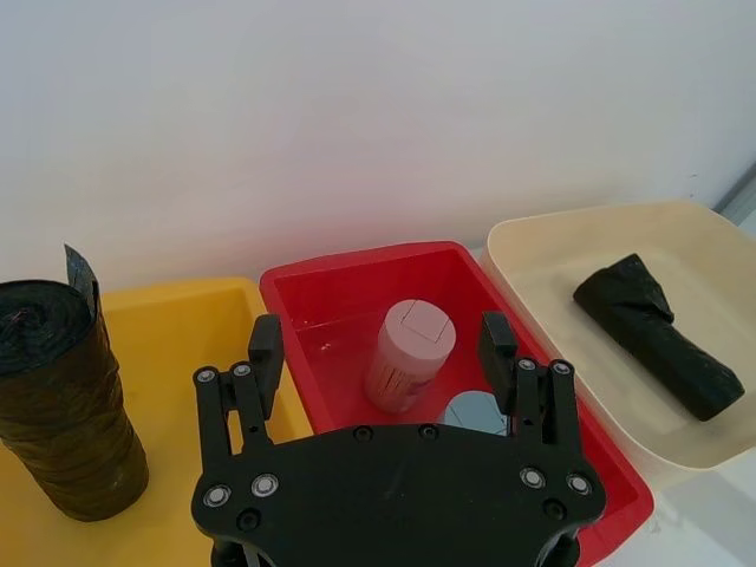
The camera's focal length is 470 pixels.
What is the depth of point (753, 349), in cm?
54.7
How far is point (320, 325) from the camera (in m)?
0.411
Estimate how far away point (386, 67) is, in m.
0.338
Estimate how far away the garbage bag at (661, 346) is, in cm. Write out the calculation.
True size ≈ 17.6 cm
Edge pixels: (599, 270), (717, 414)
Size in the image = √((717 − 599)² + (414 − 270)²) = 186 px
Distance = focal length × true size / size in the image = 470 × 17.6 / 186 = 44.5 cm
